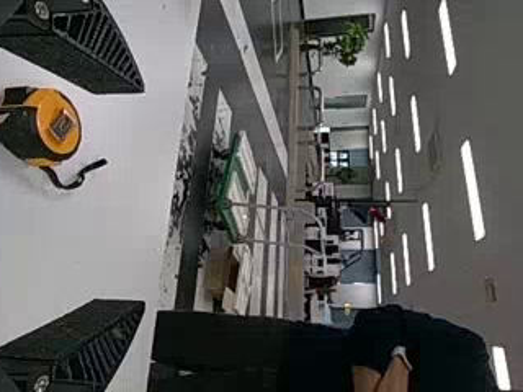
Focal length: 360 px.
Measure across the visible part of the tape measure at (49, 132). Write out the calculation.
Physical size ≈ 7.5 cm
Endpoints: (26, 162), (72, 105)
Apparent size = √((72 − 26)² + (162 − 105)²) = 73 px
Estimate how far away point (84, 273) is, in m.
0.445
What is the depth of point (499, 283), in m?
3.731
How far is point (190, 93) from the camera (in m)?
2.614
